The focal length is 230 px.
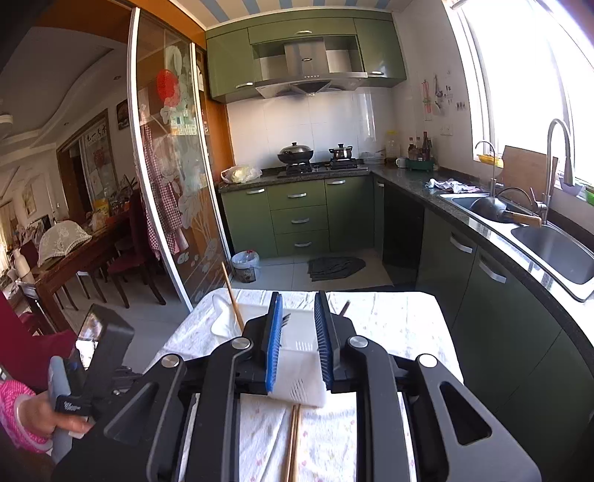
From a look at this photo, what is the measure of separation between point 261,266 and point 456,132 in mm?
2012

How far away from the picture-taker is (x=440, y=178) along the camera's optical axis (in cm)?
123.1

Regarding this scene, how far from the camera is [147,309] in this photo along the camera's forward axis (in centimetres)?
167.1

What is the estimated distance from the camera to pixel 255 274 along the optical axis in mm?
1933

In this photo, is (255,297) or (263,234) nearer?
(255,297)

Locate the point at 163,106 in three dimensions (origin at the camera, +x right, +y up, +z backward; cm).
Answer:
(-79.5, 83.4, -102.6)

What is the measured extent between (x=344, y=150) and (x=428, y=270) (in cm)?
135.8

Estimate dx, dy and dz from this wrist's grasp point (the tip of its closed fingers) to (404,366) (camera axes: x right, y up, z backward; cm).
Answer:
(3.9, -0.8, 6.1)

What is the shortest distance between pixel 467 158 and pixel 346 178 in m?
0.965

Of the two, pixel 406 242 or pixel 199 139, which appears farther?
pixel 199 139

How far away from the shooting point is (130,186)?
6.905ft

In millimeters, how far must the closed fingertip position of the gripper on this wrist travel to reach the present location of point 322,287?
1657

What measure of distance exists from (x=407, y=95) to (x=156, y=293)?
2.894m

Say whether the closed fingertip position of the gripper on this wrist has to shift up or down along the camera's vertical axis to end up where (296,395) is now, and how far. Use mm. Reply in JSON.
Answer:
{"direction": "down", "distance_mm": 177}

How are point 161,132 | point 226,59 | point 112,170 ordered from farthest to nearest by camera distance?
point 112,170
point 226,59
point 161,132

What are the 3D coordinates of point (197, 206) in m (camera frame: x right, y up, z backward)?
(-0.697, 0.276, -1.519)

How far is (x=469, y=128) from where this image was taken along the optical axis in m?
1.002

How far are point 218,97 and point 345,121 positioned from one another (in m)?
1.251

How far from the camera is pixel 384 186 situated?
144.7 centimetres

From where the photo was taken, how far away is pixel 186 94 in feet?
4.190

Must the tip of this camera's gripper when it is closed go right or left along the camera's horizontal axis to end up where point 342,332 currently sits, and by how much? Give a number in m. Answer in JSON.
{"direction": "right", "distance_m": 0.018}

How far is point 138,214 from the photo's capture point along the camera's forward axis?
1.415 metres

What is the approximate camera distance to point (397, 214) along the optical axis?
129.4 cm

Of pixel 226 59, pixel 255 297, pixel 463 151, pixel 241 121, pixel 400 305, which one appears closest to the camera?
pixel 400 305

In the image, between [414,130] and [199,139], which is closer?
[199,139]

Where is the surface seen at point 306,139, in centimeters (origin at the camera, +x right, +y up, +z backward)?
(11.3, 105.9, -212.4)

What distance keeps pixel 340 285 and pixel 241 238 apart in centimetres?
96.0
